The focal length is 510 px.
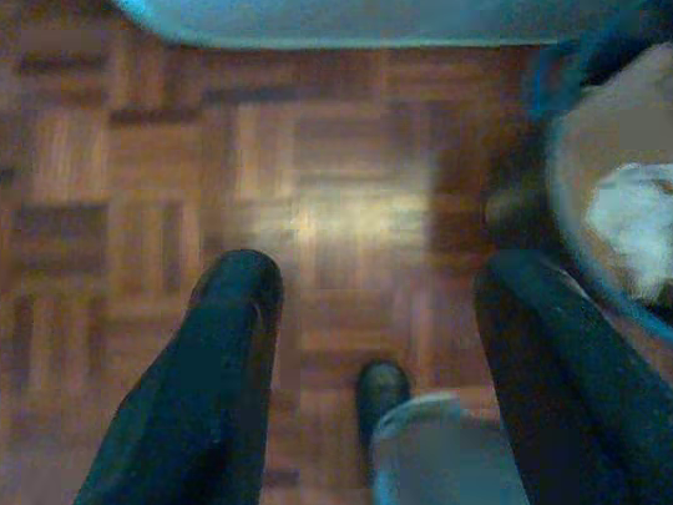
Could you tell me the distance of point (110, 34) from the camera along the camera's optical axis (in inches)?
25.67

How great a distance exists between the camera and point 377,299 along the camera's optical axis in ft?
2.072

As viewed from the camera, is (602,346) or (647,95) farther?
(647,95)

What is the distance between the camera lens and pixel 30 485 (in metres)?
0.633

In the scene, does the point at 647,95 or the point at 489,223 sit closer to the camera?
the point at 647,95

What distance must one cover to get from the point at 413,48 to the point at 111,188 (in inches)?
16.68

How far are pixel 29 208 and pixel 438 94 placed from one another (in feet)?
1.777

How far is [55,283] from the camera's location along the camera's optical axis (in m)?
0.643

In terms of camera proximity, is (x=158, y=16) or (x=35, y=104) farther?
(x=35, y=104)

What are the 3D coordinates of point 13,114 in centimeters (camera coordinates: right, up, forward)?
(-42.0, 18.0, 65.5)

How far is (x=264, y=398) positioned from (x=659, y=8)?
0.457 meters

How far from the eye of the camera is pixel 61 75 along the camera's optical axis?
654mm

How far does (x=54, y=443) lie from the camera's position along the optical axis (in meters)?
0.634

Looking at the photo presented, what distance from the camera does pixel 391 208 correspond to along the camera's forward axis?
63.5 cm

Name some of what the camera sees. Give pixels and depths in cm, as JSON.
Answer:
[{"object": "parquet floor", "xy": [315, 198], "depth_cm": 63.8}]

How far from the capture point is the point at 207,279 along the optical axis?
0.090 meters

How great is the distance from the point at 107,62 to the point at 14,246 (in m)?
0.264

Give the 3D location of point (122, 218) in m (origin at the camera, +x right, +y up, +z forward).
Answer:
(-0.272, 0.043, 0.644)
